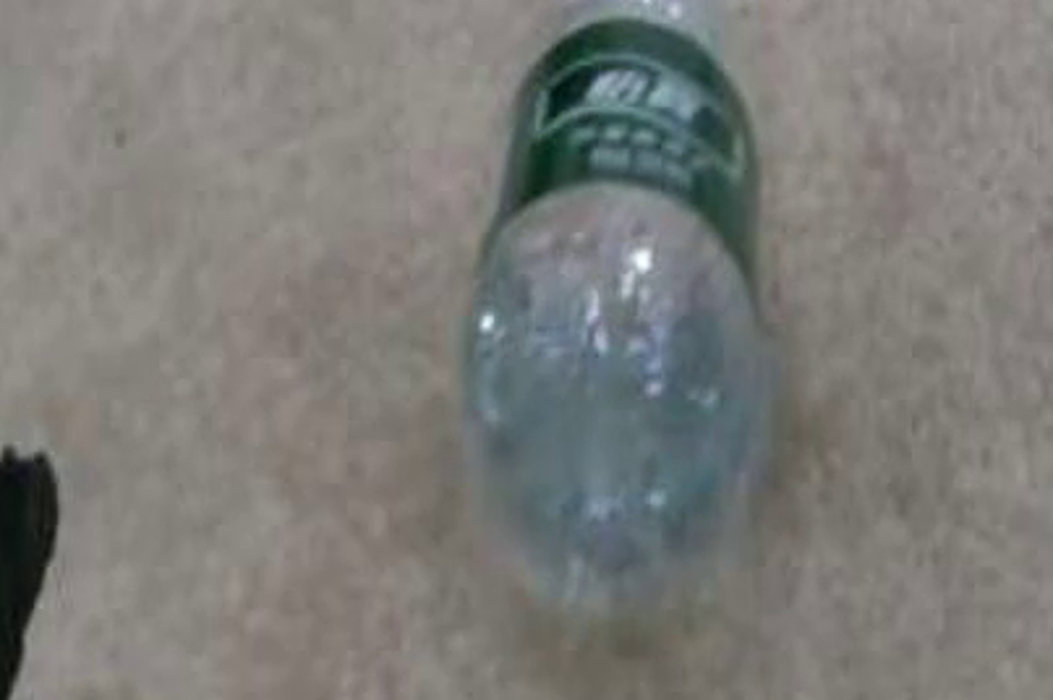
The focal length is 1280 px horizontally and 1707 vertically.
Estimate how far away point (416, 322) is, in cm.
32.9
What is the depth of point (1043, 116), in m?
0.318
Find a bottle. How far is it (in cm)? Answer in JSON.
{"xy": [620, 299], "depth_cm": 21.4}
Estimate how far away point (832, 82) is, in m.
0.343
